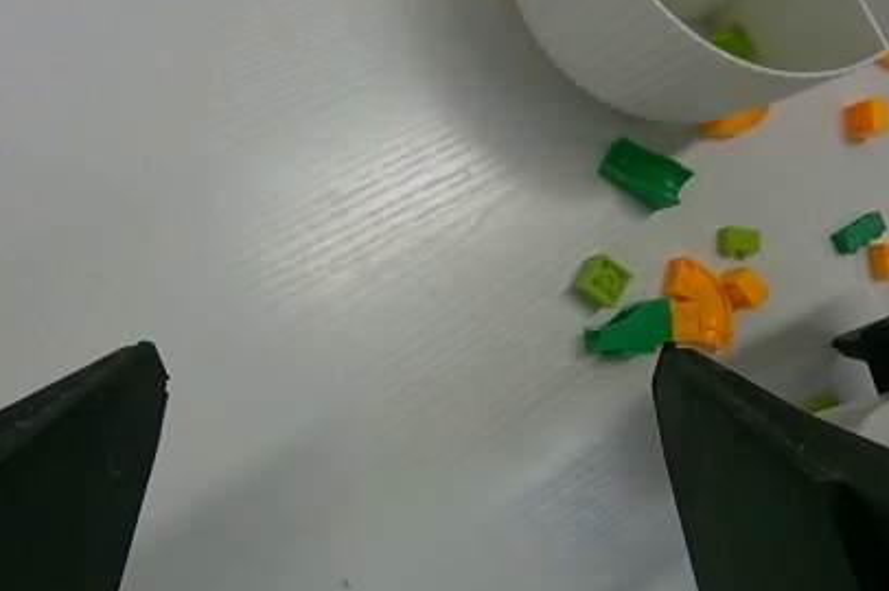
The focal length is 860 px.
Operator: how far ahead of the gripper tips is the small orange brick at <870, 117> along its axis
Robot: Roughly 21.6 centimetres ahead of the tips.
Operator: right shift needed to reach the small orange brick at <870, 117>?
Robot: Yes
